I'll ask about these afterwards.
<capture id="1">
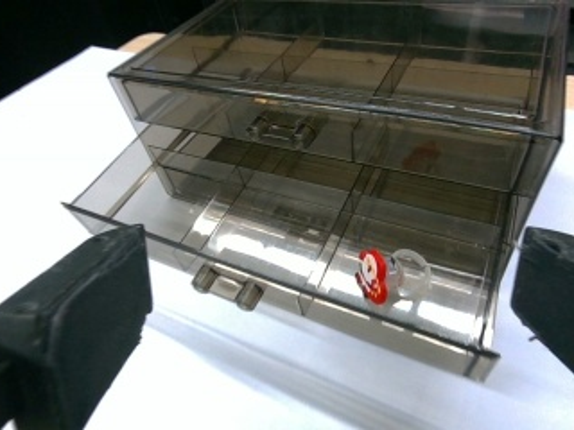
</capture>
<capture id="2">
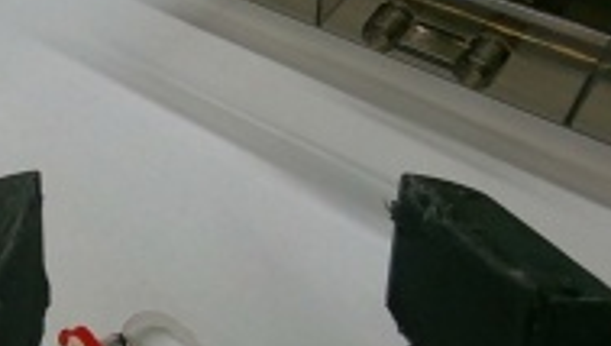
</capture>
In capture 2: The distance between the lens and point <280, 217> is 0.208 m.
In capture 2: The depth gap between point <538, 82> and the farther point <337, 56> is 0.072 m.
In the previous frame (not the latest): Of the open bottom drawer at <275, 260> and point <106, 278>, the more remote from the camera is the open bottom drawer at <275, 260>.
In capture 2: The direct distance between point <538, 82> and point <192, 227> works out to 0.097 m.
